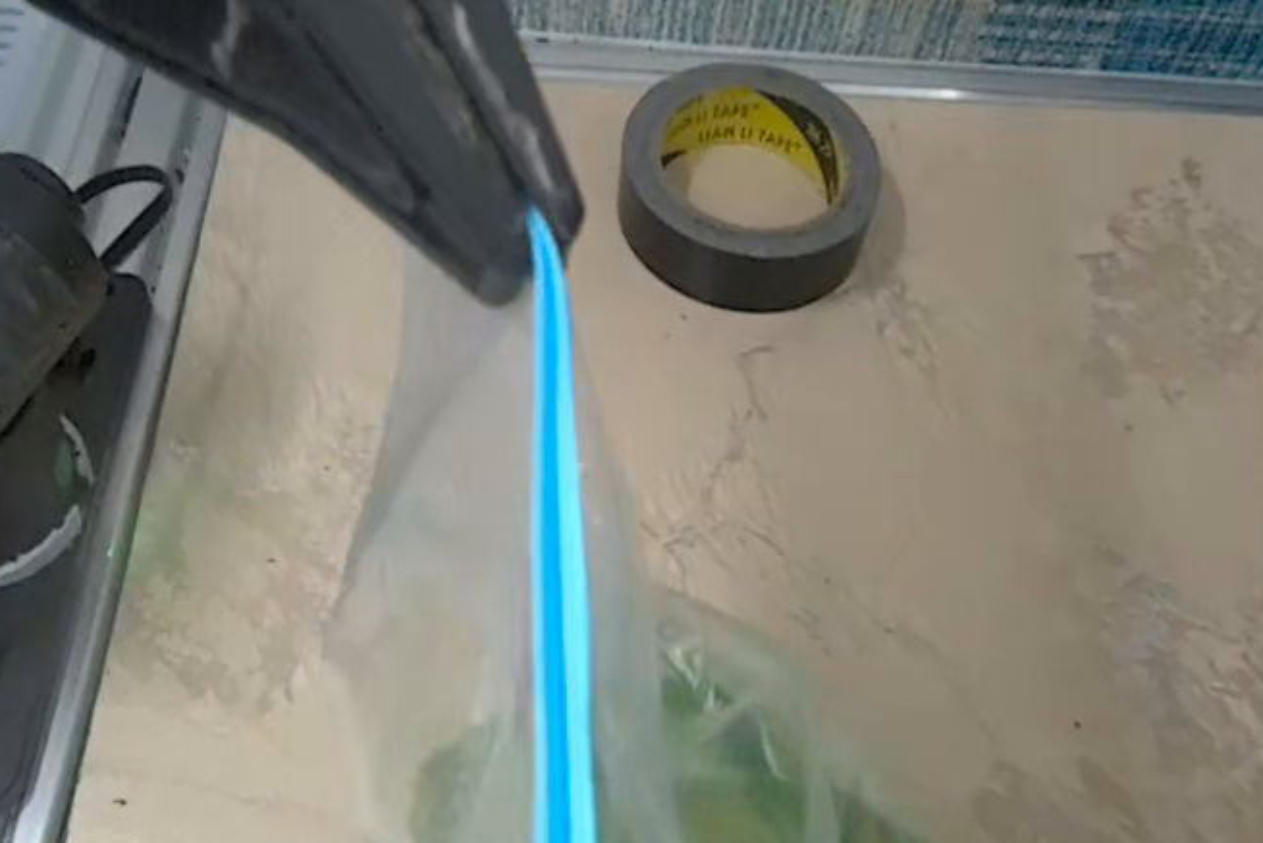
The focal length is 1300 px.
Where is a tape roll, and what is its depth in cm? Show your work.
Position in the image: (735, 267)
Endpoints: (621, 171), (875, 203)
Size in pixels = √((875 - 621)² + (203 - 171)²) = 256 px
Physical size ≈ 10.3 cm
Distance = focal length × physical size / size in pixels = 1300 × 10.3 / 256 = 52.3 cm
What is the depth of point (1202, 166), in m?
0.589
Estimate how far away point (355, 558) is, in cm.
43.0
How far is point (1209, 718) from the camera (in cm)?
44.1
